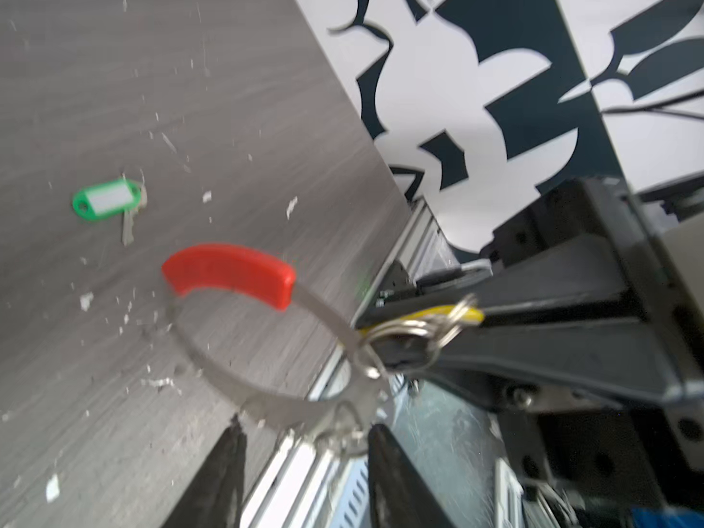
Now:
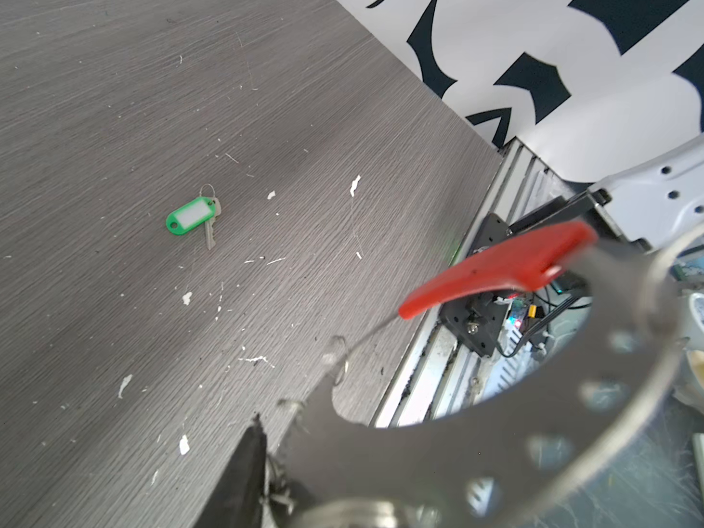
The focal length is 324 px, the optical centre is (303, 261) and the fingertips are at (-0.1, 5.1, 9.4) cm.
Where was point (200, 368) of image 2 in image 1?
[90, 391]
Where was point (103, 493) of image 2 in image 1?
out of view
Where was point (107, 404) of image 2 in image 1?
out of view
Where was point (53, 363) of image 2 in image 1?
out of view
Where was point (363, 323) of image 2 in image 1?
[278, 351]
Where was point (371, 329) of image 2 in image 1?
[283, 359]
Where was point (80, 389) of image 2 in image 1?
out of view
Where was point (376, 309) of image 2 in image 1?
[292, 338]
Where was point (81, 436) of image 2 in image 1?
out of view
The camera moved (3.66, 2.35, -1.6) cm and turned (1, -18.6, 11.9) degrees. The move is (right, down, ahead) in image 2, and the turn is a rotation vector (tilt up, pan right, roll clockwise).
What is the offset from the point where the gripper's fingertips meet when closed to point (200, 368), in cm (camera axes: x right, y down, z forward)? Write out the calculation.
In image 1: (90, 391)
Lens distortion: small
Corrected for the turn = (90, 391) rotated by (-1, 18.6, -11.9) degrees = (243, 407)
Disparity in x = 243 - 200 = 43 px
Pixels from centre = 243 - 303 = -60 px
Depth = (focal length × move right - pixels from centre × move ahead) / disparity = (324 × 3.66 - (-60) × (-1.6)) / 43 = (1185.84 - 96) / 43 = 1089.84 / 43 = 25.3 cm
Right of the camera ≈ -8.1 cm
Down from the camera ≈ 7.9 cm
From the fingertips = (right, down, depth) - fingertips = (-8.1, 7.9, 25.3) - (-0.1, 5.1, 9.4) = (-8.0, 2.8, 15.9) cm
If I closed now, would that point be between the fingertips? no
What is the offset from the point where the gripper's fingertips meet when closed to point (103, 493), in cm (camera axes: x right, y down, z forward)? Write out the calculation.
In image 1: out of view, so can't triangulate
Depth by eye ≈ 21.3 cm
Right of the camera ≈ -13.3 cm
Down from the camera ≈ 14.3 cm
From the fingertips = (right, down, depth) - fingertips = (-13.3, 14.3, 21.3) - (-0.1, 5.1, 9.4) = (-13.2, 9.2, 11.9) cm
If I closed now, would that point be between the fingertips? no
